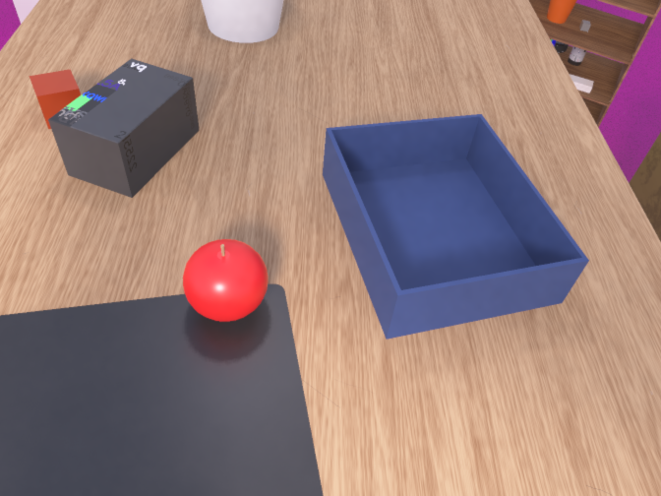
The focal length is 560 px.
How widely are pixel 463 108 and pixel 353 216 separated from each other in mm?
277

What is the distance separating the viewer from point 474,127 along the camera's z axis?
0.568m

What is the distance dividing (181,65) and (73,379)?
0.420m

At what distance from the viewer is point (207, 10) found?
713 millimetres

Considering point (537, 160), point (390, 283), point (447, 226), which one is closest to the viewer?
point (390, 283)

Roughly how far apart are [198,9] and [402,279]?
0.528 metres

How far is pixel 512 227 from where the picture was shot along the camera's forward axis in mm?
529

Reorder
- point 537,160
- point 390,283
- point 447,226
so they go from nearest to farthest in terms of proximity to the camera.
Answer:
point 390,283 → point 447,226 → point 537,160

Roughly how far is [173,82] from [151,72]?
0.027 meters

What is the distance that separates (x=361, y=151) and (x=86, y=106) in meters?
0.253

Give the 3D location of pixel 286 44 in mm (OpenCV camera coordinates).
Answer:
(-57, -267, 736)

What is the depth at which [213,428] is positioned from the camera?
15.05 inches

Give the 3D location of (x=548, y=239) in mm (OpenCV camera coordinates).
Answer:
(191, -7, 477)

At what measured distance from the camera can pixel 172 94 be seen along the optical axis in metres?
0.530

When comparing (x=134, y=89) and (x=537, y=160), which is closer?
(x=134, y=89)

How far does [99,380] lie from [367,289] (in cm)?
21.4

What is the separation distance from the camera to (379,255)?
426 mm

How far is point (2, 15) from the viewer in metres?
2.364

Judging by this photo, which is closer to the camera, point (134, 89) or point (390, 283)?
point (390, 283)

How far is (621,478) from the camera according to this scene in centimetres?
37.7

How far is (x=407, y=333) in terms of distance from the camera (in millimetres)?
442

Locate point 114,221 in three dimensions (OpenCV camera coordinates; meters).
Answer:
(-0.190, -0.023, 0.503)
